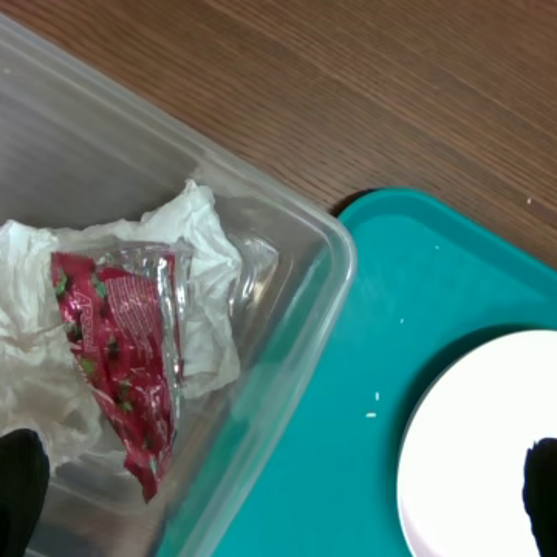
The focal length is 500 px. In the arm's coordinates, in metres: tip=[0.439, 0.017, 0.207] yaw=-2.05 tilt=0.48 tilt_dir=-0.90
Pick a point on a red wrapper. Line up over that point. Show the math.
Red wrapper: at (119, 288)
Spot straight below the gripper: (218, 335)
Error right in the image ≈ -0.047 m
Error up in the image ≈ 0.026 m
Image right, in the arm's axes = (cos(yaw), sin(yaw)) = (cos(-2.05), sin(-2.05)) = (-0.461, -0.887)
Image up, in the arm's axes = (-sin(yaw), cos(yaw)) = (0.887, -0.461)
Move = error right × image right + error up × image up = -0.047 × (-0.461, -0.887) + 0.026 × (0.887, -0.461) = (0.045, 0.030) m
Target = tip + move = (0.439, 0.017) + (0.045, 0.030) = (0.484, 0.047) m
Distance to move = √(0.045² + 0.030²) = 0.054 m
Lined up before the move (within 0.02 m)? 0.054 ≥ 0.02, so no
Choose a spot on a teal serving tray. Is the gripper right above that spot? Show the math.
Teal serving tray: at (449, 288)
Spot straight below the gripper: (218, 335)
Error right in the image ≈ 0.152 m
Error up in the image ≈ 0.024 m
Image right, in the arm's axes = (cos(yaw), sin(yaw)) = (cos(-2.05), sin(-2.05)) = (-0.461, -0.887)
Image up, in the arm's axes = (-sin(yaw), cos(yaw)) = (0.887, -0.461)
Move = error right × image right + error up × image up = 0.152 × (-0.461, -0.887) + 0.024 × (0.887, -0.461) = (-0.049, -0.146) m
Target = tip + move = (0.439, 0.017) + (-0.049, -0.146) = (0.390, -0.129) m
Distance to move = √((-0.049)² + (-0.146)²) = 0.154 m
Lined up (within 0.02 m)? 0.154 ≥ 0.02, so no
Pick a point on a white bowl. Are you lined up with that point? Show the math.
White bowl: at (539, 386)
Spot straight below the gripper: (218, 335)
Error right in the image ≈ 0.218 m
Error up in the image ≈ -0.042 m
Image right, in the arm's axes = (cos(yaw), sin(yaw)) = (cos(-2.05), sin(-2.05)) = (-0.461, -0.887)
Image up, in the arm's axes = (-sin(yaw), cos(yaw)) = (0.887, -0.461)
Move = error right × image right + error up × image up = 0.218 × (-0.461, -0.887) + (-0.042) × (0.887, -0.461) = (-0.138, -0.174) m
Target = tip + move = (0.439, 0.017) + (-0.138, -0.174) = (0.301, -0.157) m
Distance to move = √((-0.138)² + (-0.174)²) = 0.222 m
Lined up (within 0.02 m)? 0.222 ≥ 0.02, so no
